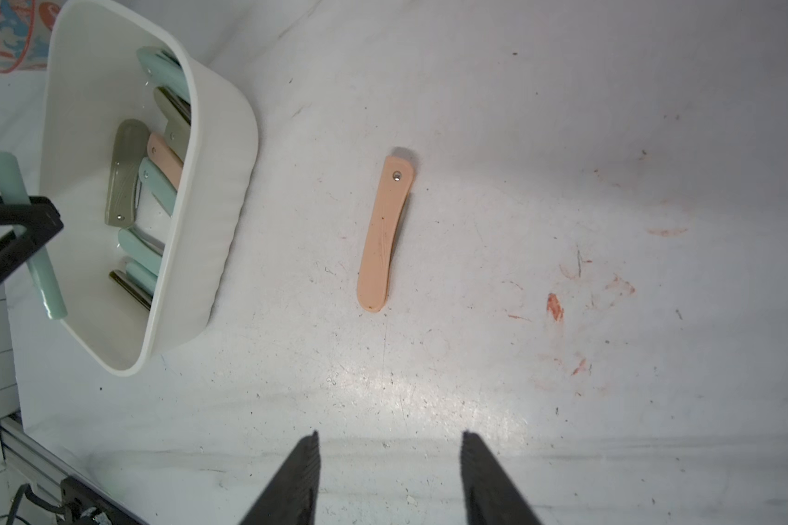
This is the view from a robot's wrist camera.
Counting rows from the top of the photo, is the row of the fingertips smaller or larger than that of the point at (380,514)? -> Smaller
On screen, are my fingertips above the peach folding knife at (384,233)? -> No
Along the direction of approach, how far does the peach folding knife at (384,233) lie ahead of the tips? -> Around 135 mm
